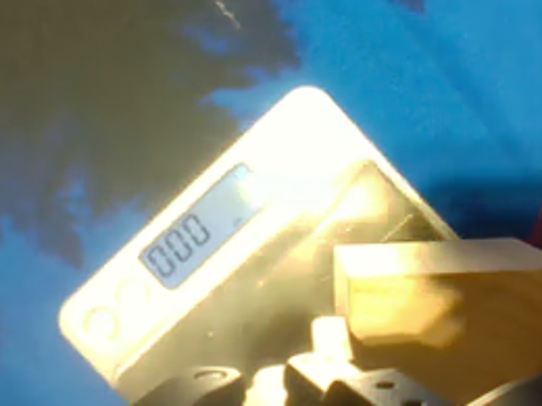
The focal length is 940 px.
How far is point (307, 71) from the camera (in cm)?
28.5
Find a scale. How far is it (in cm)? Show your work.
Position in the image: (211, 292)
Edge pixels: (121, 394), (381, 157)
Size in pixels = √((381 − 121)² + (394 − 157)²) = 352 px
Physical size ≈ 10.3 cm
Distance = focal length × physical size / size in pixels = 940 × 10.3 / 352 = 27.5 cm
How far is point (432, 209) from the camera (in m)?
0.285
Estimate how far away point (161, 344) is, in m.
0.277
